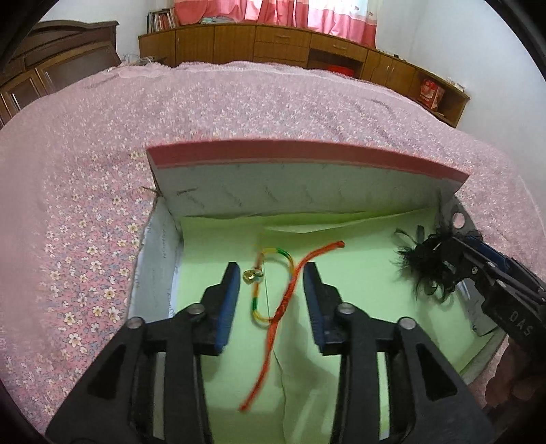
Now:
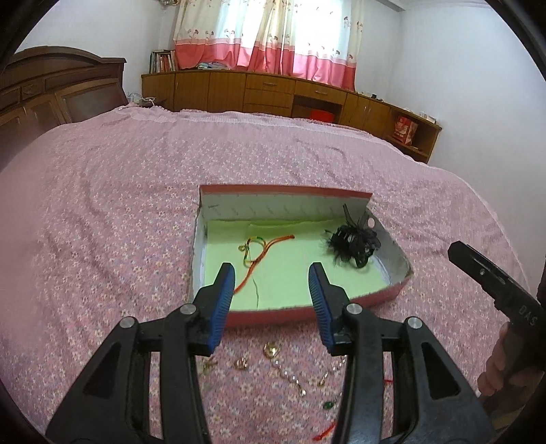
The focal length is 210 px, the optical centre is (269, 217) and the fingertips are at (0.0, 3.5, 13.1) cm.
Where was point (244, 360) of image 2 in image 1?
out of view
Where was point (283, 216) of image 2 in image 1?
[332, 206]
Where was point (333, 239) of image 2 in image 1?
[417, 251]
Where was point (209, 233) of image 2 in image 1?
[186, 241]
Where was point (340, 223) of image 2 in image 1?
[420, 220]
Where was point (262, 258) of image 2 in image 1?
[289, 298]
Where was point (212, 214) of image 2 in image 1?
[187, 206]
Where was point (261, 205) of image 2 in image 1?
[288, 184]
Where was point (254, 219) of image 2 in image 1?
[274, 212]
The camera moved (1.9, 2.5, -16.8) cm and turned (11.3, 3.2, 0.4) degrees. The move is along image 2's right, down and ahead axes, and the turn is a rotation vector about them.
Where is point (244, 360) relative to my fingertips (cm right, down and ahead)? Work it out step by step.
Match in image 1: out of view, so can't triangulate
Depth: about 18.0 cm
Right of the camera: about -2.6 cm
Down from the camera: about 14.8 cm
From the fingertips = (right, down, depth) - fingertips = (-2.6, 14.8, 18.0) - (0.0, 3.5, 13.1) = (-2.6, 11.3, 4.9) cm
Between the fingers? no
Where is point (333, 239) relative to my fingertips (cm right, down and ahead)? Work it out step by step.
Match in image 1: (417, 251)
Lens distortion: too large to triangulate
Depth: about 30.8 cm
Right of the camera: about 9.8 cm
Down from the camera: about 3.2 cm
From the fingertips = (right, down, depth) - fingertips = (9.8, 3.2, 30.8) - (0.0, 3.5, 13.1) = (9.8, -0.3, 17.7) cm
Between the fingers? no
